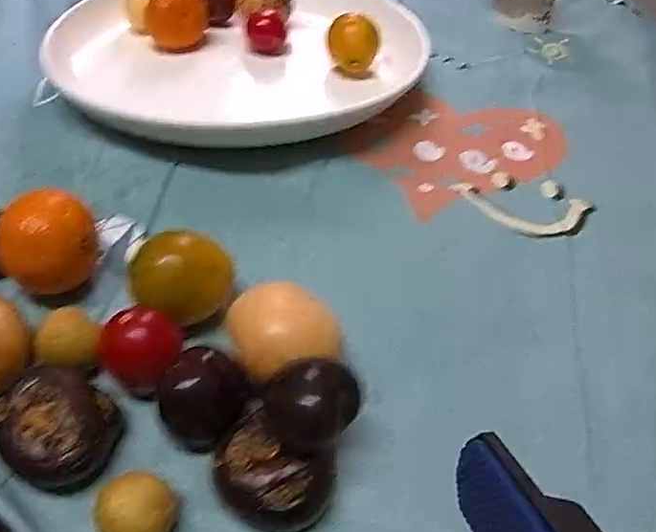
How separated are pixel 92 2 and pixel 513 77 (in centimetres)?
32.0

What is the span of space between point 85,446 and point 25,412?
0.079 feet

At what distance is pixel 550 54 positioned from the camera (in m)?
0.440

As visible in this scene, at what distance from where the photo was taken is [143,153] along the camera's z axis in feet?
1.002

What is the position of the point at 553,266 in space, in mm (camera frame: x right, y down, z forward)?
(111, 0, 275)

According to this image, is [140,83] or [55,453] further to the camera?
[140,83]

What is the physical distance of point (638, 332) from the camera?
25.0 cm

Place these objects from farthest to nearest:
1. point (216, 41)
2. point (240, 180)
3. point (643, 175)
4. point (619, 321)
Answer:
point (216, 41) > point (643, 175) > point (240, 180) > point (619, 321)

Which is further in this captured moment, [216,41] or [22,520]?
[216,41]

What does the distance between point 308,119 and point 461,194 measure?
0.089 metres

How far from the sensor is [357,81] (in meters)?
0.373

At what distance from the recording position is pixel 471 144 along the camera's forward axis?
1.128 feet

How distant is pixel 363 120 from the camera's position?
31.5cm

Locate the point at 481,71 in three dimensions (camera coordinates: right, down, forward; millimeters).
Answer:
(117, -142, 410)

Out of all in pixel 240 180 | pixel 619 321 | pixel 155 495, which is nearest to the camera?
pixel 155 495

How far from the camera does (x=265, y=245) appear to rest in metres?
0.270

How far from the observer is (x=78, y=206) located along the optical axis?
0.231 m

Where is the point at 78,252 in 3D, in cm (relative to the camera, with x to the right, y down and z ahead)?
(-10.2, -0.6, 22.7)

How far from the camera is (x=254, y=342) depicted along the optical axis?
20.0 cm

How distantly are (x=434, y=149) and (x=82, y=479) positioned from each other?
25.5cm

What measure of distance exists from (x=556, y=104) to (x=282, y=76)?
0.630ft

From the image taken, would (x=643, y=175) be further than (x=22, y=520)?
Yes

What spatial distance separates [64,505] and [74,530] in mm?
10
